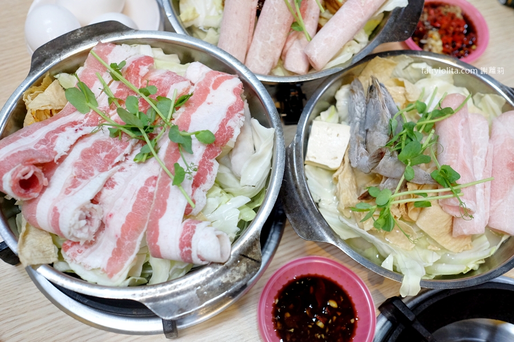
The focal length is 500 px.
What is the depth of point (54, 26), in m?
0.402
